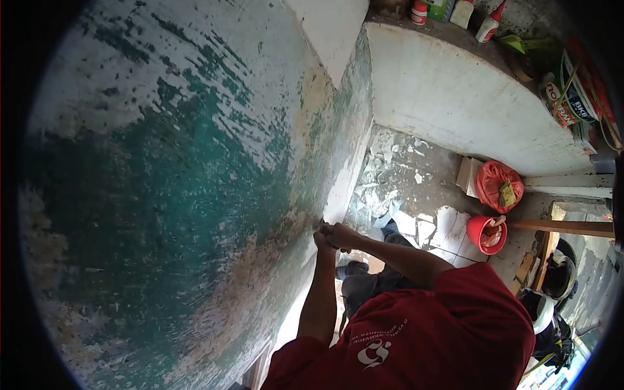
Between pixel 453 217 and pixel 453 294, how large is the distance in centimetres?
122.8

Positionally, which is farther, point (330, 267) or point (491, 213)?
point (491, 213)

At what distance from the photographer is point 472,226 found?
106.8cm

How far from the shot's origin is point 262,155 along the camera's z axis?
24.3 cm

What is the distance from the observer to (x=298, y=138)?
32.0 centimetres

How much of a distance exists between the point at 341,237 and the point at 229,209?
0.360 m

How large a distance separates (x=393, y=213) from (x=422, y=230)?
247 millimetres

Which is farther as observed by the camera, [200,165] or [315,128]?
[315,128]

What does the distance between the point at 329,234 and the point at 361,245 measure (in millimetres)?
132

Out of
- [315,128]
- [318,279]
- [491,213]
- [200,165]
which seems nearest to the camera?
[200,165]

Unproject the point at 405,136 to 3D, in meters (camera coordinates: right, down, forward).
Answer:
(0.553, -0.440, 1.213)

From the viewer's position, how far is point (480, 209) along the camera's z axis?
1122 millimetres

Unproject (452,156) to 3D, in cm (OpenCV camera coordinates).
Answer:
(91.8, -31.9, 117.4)

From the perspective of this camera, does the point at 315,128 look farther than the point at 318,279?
No

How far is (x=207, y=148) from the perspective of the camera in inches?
6.05

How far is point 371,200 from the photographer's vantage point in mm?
1351

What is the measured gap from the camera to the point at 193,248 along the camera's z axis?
0.566 ft

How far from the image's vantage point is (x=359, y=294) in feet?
2.053

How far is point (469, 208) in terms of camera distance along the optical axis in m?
1.174

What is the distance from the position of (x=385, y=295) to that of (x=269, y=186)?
0.389m

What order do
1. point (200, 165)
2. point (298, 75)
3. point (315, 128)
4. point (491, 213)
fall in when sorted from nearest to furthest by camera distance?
point (200, 165)
point (298, 75)
point (315, 128)
point (491, 213)

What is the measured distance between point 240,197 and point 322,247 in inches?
15.01

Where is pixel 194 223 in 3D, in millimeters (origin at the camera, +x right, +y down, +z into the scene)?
(-126, 21, 166)
